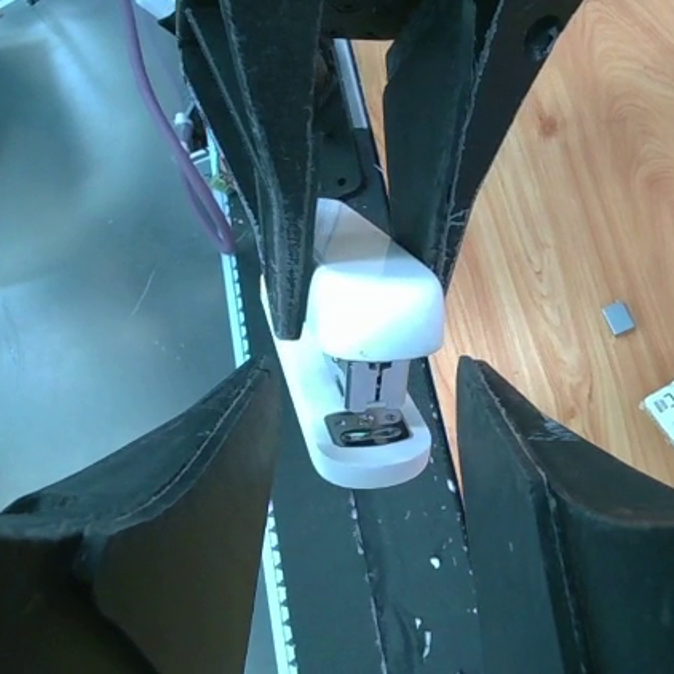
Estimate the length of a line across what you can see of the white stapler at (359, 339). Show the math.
Real size: about 6.4 cm
Endpoints: (342, 486), (373, 223)
Size in pixels = sqrt((373 - 342)^2 + (486 - 223)^2) = 265 px
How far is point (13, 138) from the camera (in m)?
0.63
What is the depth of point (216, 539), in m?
0.09
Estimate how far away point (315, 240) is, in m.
0.17
